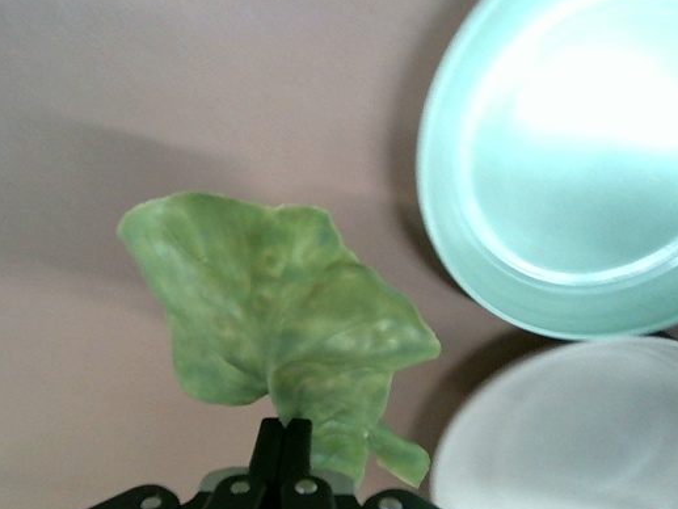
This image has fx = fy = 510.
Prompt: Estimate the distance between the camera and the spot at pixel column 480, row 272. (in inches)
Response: 10.6 inches.

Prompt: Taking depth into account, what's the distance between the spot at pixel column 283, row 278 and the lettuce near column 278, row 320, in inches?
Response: 0.5 inches.

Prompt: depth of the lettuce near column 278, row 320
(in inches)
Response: 5.9 inches.

